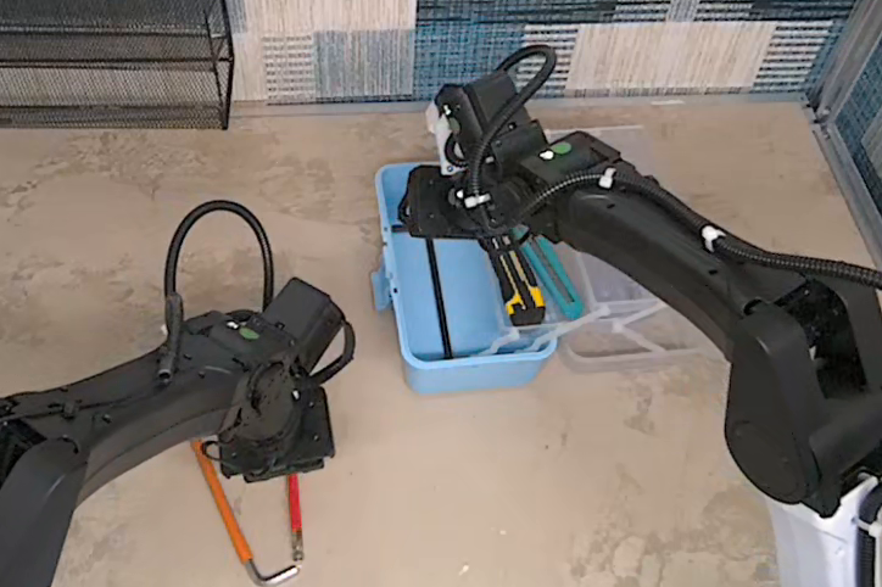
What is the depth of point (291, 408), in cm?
77.7
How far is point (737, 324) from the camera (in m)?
0.54
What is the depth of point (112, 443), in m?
0.53
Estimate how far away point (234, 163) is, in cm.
118.4
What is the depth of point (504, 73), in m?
0.76
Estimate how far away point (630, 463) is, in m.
0.93
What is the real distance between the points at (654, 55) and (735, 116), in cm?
14.6
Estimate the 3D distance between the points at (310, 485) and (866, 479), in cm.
50.5
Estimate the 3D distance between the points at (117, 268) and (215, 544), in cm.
35.3
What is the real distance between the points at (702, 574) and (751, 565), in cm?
4.8
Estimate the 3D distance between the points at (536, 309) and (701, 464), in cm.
22.4
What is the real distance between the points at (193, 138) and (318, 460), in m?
0.53
